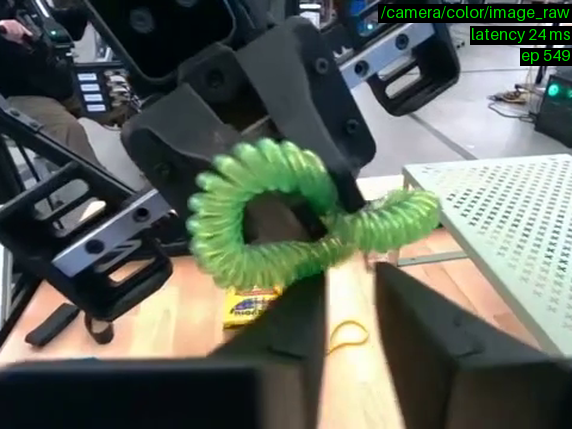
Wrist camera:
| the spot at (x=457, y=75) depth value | 6.5 inches |
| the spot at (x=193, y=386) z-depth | 1.4 inches |
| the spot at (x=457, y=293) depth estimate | 19.1 inches |
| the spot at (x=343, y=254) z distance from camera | 3.6 inches |
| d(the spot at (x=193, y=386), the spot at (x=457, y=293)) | 20.3 inches |
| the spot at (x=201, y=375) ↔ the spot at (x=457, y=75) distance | 6.8 inches |
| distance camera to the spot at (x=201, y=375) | 1.4 inches |
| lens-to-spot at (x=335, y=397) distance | 14.9 inches |
